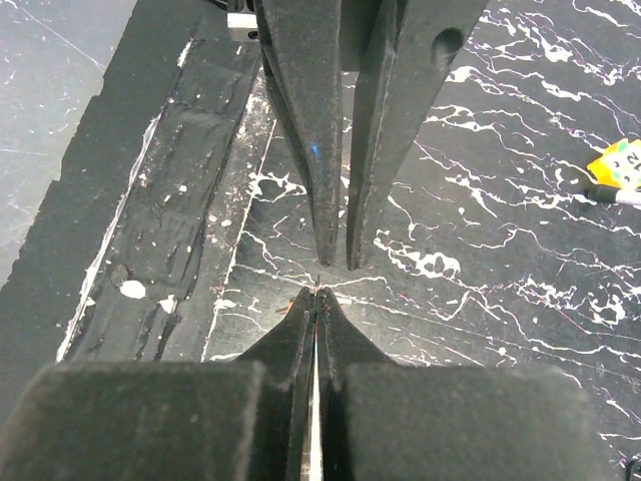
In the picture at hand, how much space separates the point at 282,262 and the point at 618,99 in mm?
458

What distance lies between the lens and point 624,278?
41.1 cm

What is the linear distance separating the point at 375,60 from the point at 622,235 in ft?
1.473

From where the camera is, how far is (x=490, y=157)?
0.407m

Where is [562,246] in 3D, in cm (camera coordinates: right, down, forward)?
(24.9, 0.2, 40.2)

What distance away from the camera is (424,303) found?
353 mm

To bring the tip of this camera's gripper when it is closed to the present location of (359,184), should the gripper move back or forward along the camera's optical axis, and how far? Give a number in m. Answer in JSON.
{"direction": "back", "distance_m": 0.026}

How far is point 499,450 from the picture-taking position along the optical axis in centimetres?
2.9

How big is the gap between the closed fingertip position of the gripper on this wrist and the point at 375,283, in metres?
0.204

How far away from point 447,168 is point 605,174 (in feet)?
0.607

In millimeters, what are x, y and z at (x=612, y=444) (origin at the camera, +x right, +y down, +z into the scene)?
(272, 186, 362)

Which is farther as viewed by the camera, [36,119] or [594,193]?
[594,193]

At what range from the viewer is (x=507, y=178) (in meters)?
0.406

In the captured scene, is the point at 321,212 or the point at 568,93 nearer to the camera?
the point at 321,212

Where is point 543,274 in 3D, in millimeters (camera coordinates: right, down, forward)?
(222, 29, 389)

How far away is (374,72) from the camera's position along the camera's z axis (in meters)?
0.106

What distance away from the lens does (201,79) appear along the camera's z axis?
0.357m

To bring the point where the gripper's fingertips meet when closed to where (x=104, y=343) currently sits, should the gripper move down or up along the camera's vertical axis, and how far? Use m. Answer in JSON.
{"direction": "down", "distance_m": 0.054}

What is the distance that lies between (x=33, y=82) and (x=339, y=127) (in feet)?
1.105

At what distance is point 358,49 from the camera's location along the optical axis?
0.113 meters

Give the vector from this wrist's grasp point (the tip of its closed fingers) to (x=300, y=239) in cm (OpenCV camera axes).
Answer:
(-1.6, -2.4, 19.1)

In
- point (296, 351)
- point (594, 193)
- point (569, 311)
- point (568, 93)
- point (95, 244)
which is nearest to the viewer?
point (296, 351)

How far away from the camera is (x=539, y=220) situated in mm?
403

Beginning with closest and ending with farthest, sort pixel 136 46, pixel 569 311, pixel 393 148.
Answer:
pixel 393 148 → pixel 136 46 → pixel 569 311

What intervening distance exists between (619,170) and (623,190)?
3.6 cm

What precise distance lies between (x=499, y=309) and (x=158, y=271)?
305mm
